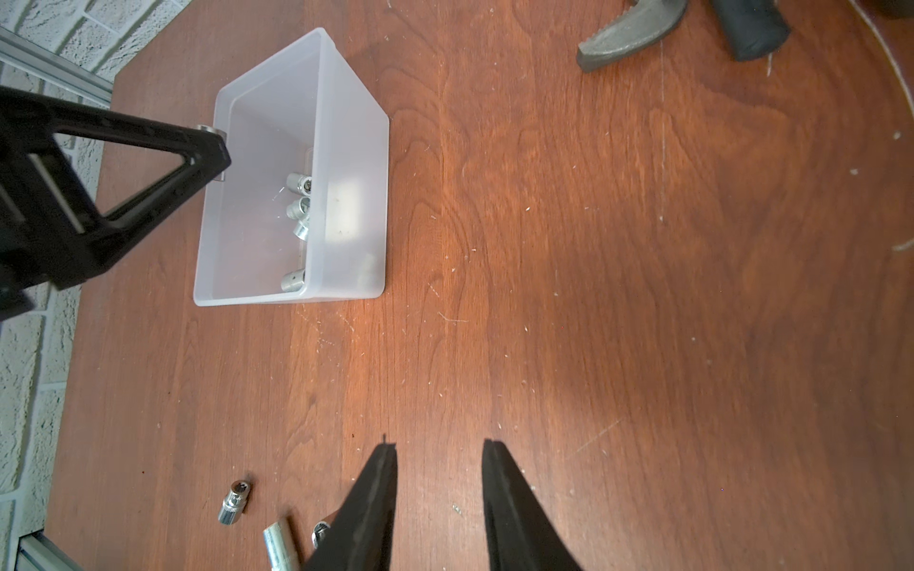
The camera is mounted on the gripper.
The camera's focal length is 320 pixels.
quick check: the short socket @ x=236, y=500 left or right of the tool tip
left
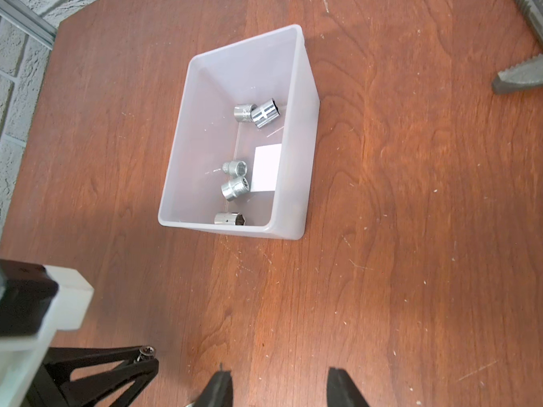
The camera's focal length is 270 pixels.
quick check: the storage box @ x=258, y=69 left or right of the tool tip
left
